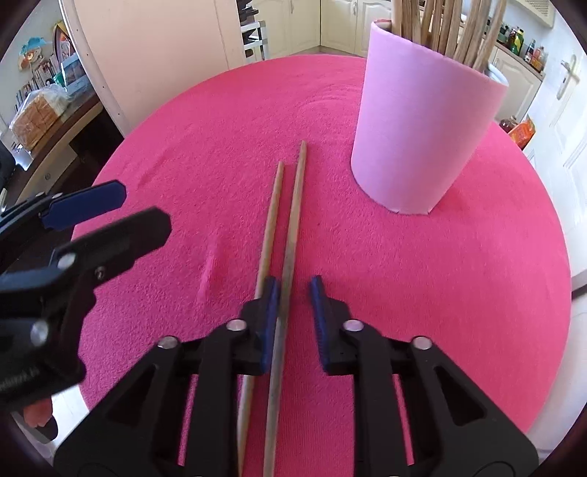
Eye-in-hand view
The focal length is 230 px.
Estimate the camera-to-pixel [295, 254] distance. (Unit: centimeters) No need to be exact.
14 cm.
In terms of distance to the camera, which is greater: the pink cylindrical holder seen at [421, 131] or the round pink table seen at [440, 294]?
The round pink table.
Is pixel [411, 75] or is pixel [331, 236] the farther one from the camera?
Pixel [331, 236].
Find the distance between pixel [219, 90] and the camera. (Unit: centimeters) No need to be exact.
24 cm.
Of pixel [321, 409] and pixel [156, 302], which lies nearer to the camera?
Pixel [321, 409].
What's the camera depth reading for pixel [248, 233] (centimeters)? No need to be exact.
15 cm.
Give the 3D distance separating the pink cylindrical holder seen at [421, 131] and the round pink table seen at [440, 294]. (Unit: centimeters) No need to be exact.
10 cm.
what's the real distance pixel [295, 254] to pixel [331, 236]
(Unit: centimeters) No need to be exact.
3 cm.
